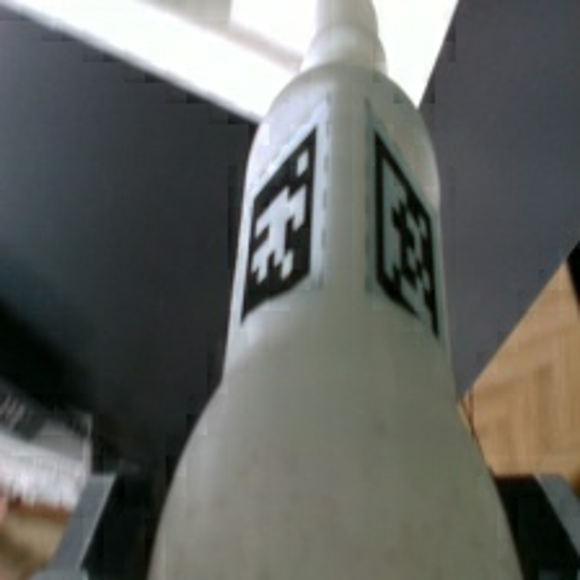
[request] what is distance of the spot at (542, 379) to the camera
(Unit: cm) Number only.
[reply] 145.7
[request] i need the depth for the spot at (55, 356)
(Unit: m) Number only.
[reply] 0.372
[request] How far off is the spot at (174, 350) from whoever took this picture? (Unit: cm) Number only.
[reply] 36.0
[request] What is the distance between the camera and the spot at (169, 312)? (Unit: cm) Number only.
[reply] 33.6
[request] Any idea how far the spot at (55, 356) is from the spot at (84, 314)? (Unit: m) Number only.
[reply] 0.055
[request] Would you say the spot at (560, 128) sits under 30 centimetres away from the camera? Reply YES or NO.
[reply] YES
